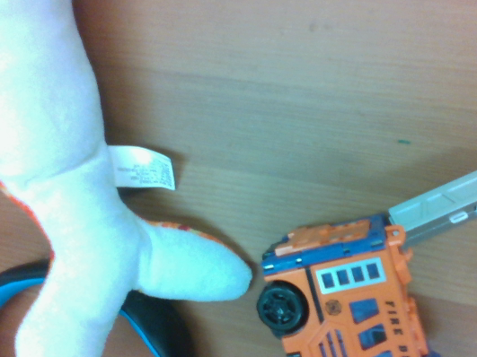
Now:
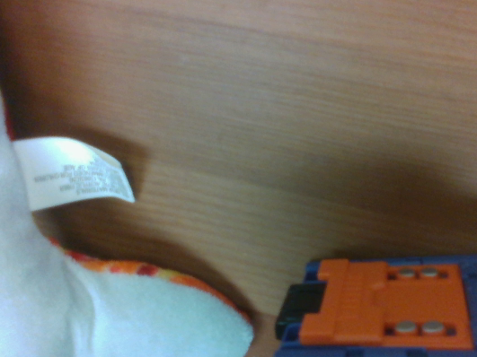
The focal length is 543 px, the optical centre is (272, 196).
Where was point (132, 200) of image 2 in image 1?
[173, 188]
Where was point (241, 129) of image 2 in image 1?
[242, 139]
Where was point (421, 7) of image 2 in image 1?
[340, 64]
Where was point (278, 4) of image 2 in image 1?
[264, 67]
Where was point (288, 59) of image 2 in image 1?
[270, 97]
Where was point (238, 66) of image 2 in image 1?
[241, 102]
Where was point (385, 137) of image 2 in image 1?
[327, 138]
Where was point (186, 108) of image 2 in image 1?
[210, 128]
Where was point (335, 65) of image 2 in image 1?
[296, 99]
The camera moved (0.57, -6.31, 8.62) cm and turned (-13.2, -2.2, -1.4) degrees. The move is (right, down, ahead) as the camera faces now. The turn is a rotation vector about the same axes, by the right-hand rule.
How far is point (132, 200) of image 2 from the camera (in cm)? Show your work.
Match in image 1: (173, 188)
Lens distortion: small
With the camera's turn undone = (173, 188) rotated by (13.2, 2.2, 1.4) degrees = (194, 58)
Parallax in y = 58 - 200 = -142 px
Pixels from centre = 58 - 196 = -138 px
Depth = (focal length × move down - pixels from centre × move ahead) / parallax = (543 × (-6.31) - (-138) × 8.62) / (-142) = (-3426.33 - (-1189.56)) / (-142) = -2236.77 / (-142) = 15.8 cm
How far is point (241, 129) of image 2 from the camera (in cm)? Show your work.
Match in image 1: (242, 139)
Lens distortion: small
With the camera's turn undone = (242, 139) rotated by (13.2, 2.2, 1.4) degrees = (265, 7)
Parallax in y = 7 - 129 = -122 px
Pixels from centre = 7 - 196 = -189 px
Depth = (focal length × move down - pixels from centre × move ahead) / parallax = (543 × (-6.31) - (-189) × 8.62) / (-122) = (-3426.33 - (-1629.18)) / (-122) = -1797.15 / (-122) = 14.7 cm
